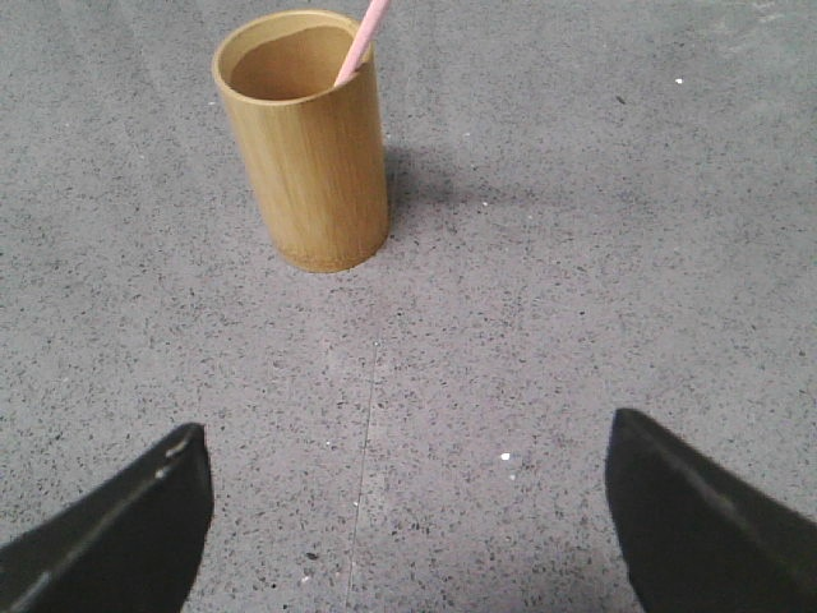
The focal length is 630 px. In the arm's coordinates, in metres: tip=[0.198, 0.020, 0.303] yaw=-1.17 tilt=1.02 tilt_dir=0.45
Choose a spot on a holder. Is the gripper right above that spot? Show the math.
Holder: at (307, 141)
Spot straight below the gripper: below the picture
Error right in the picture ≈ -0.059 m
Error up in the picture ≈ 0.203 m
Picture right, in the arm's axes = (cos(yaw), sin(yaw)) = (cos(-1.17), sin(-1.17)) = (0.390, -0.921)
Picture up, in the arm's axes = (-sin(yaw), cos(yaw)) = (0.921, 0.390)
Move = error right · picture right + error up · picture up = -0.059 · (0.390, -0.921) + 0.203 · (0.921, 0.390) = (0.164, 0.134) m
Goal = tip + move = (0.198, 0.020) + (0.164, 0.134) = (0.362, 0.154) m
Length of the move = √(0.164² + 0.134²) = 0.212 m
Lined up (within 0.02 m)? 0.212 ≥ 0.02, so no
